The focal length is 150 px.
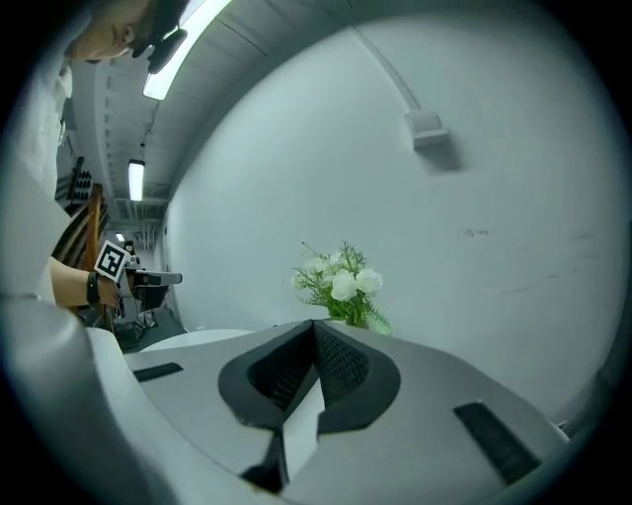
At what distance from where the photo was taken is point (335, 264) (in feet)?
0.775

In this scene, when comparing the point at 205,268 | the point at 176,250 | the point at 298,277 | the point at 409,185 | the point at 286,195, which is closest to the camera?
the point at 298,277

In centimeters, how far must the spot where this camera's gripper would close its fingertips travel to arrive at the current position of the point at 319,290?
13.1

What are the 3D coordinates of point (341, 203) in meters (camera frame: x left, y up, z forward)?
(-0.074, 0.129, 0.404)

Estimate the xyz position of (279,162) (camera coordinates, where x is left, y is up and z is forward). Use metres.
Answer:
(0.133, 0.335, 0.516)

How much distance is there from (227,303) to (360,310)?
32.86 inches

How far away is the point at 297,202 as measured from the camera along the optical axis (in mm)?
482

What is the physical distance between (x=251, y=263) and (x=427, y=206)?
0.656 m

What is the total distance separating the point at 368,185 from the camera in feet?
1.184

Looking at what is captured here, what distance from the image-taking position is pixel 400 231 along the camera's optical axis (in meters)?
0.327

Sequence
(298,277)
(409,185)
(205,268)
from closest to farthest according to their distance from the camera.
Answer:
(298,277) → (409,185) → (205,268)

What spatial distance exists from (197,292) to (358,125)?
1.588 meters

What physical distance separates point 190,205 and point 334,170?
143.6 cm

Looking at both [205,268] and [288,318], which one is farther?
[205,268]

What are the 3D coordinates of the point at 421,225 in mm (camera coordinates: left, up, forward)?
(-247, 56, 301)

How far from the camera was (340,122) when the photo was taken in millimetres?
383

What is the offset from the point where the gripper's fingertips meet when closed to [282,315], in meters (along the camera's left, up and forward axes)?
(0.115, -0.199, 0.433)

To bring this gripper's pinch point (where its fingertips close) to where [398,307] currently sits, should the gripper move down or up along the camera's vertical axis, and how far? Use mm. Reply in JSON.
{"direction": "down", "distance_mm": 92}

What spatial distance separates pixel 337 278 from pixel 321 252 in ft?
0.793

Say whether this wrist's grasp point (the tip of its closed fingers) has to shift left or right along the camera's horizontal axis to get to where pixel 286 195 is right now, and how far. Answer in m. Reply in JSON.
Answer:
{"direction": "left", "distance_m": 0.091}

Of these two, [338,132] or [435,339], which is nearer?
[435,339]

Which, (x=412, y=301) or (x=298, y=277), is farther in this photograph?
(x=412, y=301)

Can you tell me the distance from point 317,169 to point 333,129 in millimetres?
143

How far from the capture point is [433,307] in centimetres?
28.8

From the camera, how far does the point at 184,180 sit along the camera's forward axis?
1348mm

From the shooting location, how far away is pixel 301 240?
0.480 metres

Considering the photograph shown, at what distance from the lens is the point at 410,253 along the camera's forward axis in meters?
0.317
